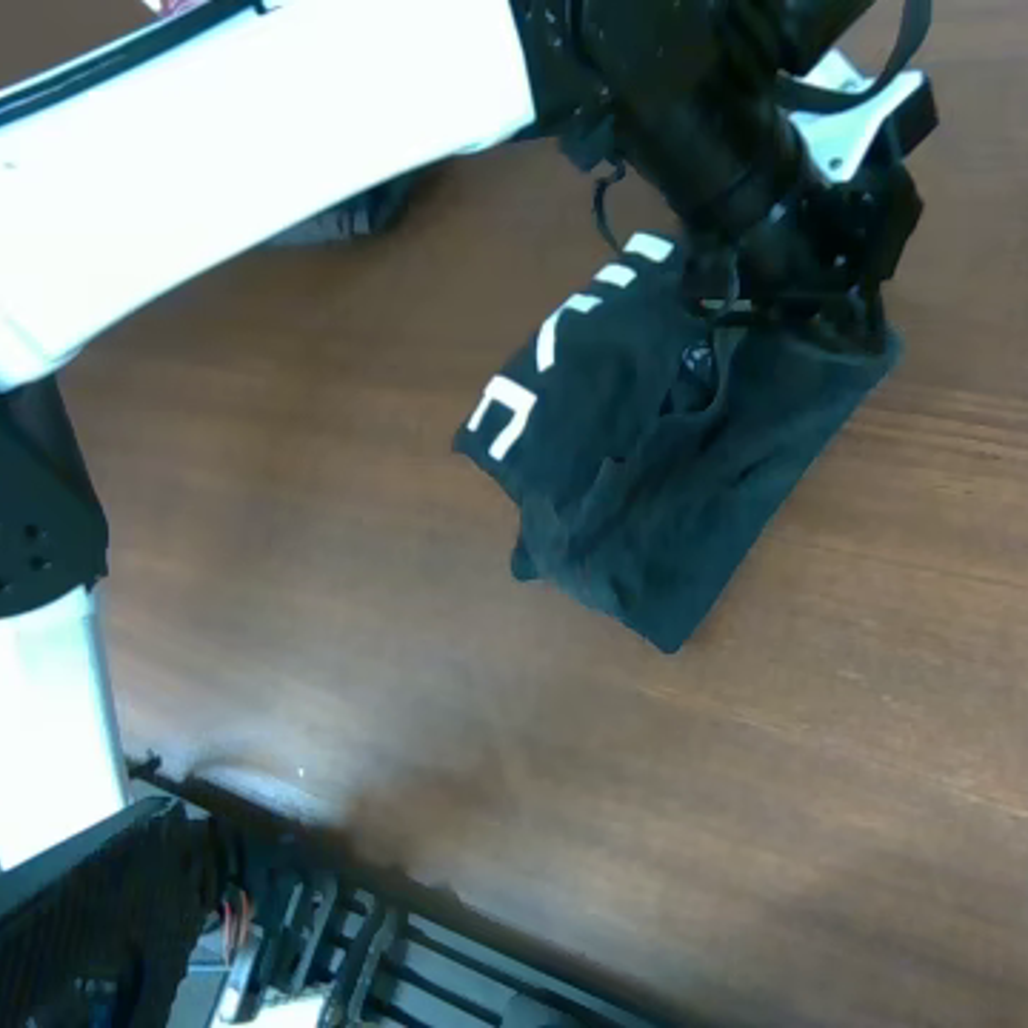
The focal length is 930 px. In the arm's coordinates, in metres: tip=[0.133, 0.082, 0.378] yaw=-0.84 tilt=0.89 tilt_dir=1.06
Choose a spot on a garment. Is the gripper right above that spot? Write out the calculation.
Garment: at (678, 415)
Going straight down, the gripper lands at: (945, 892)
Error right in the image ≈ -0.107 m
Error up in the image ≈ 0.242 m
Image right, in the arm's axes = (cos(yaw), sin(yaw)) = (cos(-0.84), sin(-0.84)) = (0.667, -0.745)
Image up, in the arm's axes = (-sin(yaw), cos(yaw)) = (0.745, 0.667)
Move = error right × image right + error up × image up = -0.107 × (0.667, -0.745) + 0.242 × (0.745, 0.667) = (0.109, 0.241) m
Target = tip + move = (0.133, 0.082) + (0.109, 0.241) = (0.242, 0.323) m
Length of the move = √(0.109² + 0.241²) = 0.265 m
Lined up (within 0.02 m)? 0.265 ≥ 0.02, so no
